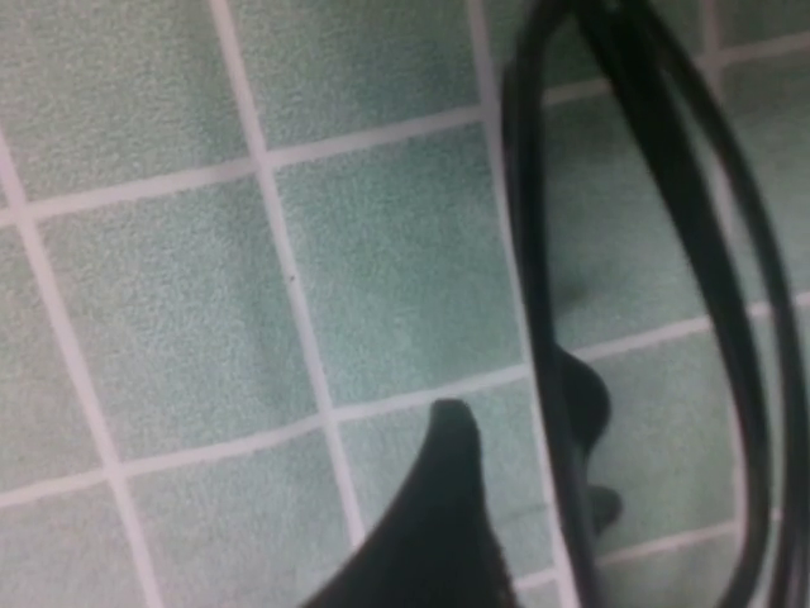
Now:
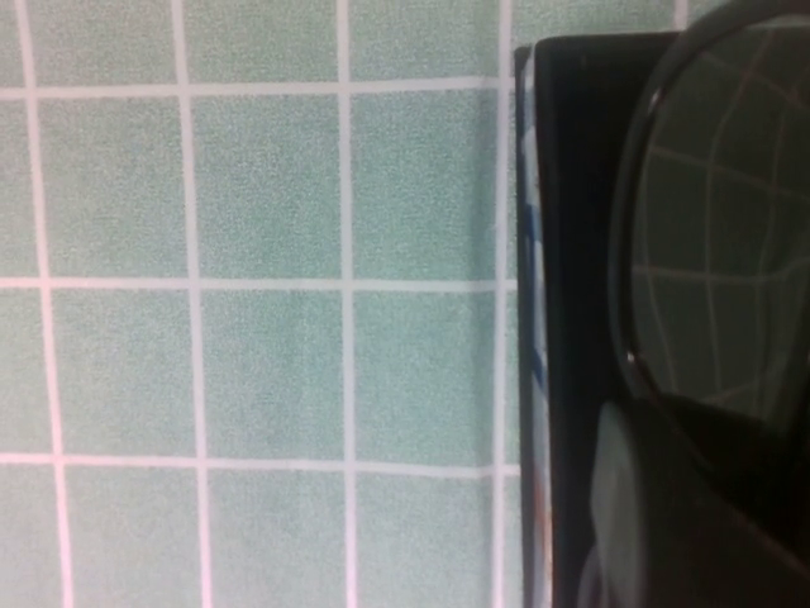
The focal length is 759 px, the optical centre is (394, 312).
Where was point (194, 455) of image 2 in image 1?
out of view
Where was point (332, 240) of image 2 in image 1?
out of view
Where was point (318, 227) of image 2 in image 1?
out of view
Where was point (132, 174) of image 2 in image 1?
out of view
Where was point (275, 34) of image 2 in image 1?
out of view
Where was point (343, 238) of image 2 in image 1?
out of view
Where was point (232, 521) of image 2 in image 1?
out of view
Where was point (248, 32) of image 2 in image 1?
out of view
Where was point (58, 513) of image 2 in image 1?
out of view
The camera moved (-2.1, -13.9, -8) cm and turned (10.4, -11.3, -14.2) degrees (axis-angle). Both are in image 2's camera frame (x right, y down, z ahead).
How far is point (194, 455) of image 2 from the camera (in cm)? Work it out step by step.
In image 1: out of view, so can't triangulate
Estimated depth ~ 20.5 cm
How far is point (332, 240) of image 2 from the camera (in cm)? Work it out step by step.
In image 1: out of view, so can't triangulate
Estimated depth ~ 19.3 cm
